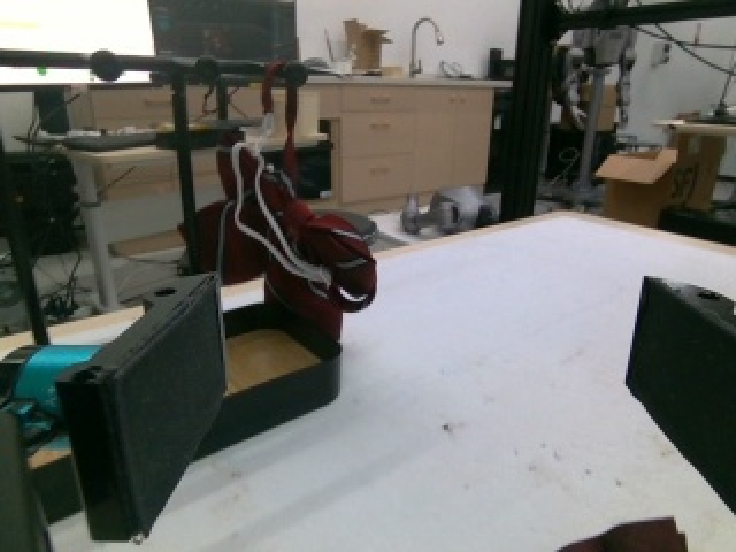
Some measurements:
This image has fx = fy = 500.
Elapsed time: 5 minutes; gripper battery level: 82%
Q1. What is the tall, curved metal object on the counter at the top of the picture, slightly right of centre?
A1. A tap (faucet).

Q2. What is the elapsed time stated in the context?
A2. The stated elapsed time is 5 minutes.

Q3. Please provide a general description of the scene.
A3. The photo shows a workspace seen between two black gripper fingers, with a white tabletop in front of them. A dark red bag with pale cords hangs from a black rack above a black-rimmed tray. Behind the table are wooden cabinets, a counter with a tap, screens and assorted equipment.

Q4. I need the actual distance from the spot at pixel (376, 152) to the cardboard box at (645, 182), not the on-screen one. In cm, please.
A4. ~153.1 cm

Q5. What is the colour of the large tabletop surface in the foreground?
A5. The tabletop surface is white.

